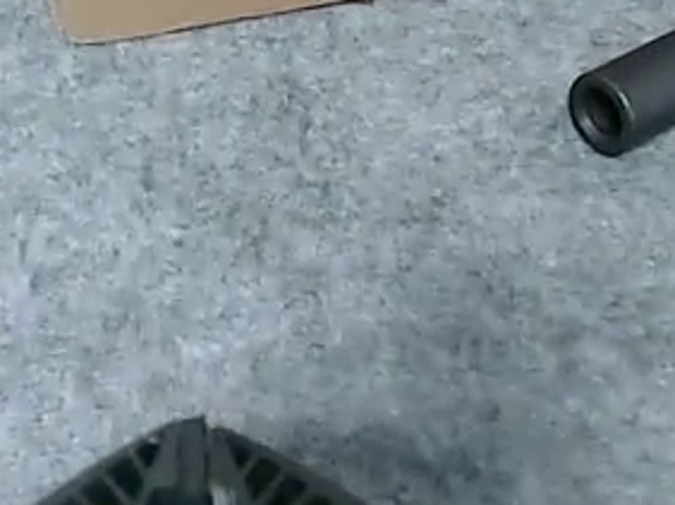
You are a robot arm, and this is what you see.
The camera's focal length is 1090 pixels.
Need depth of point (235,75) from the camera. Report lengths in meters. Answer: 0.214
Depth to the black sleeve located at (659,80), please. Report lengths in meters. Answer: 0.206
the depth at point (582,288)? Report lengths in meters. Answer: 0.205
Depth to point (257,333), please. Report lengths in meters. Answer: 0.193
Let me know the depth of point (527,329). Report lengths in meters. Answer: 0.200
